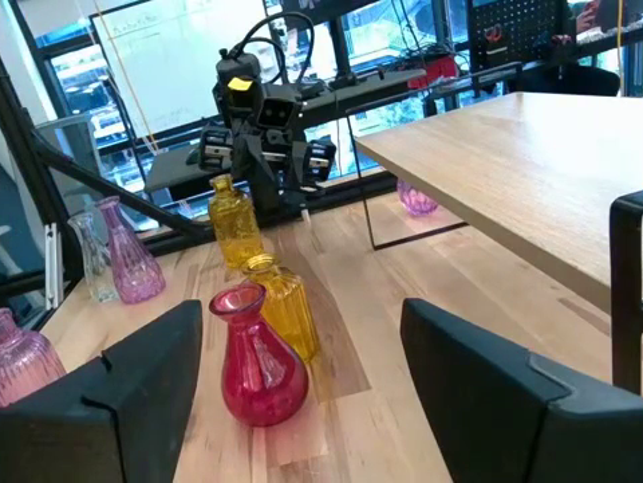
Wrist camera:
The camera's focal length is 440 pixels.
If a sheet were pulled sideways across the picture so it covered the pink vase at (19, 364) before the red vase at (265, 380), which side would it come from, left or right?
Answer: left
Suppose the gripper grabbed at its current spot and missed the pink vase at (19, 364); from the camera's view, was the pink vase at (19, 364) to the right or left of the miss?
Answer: left
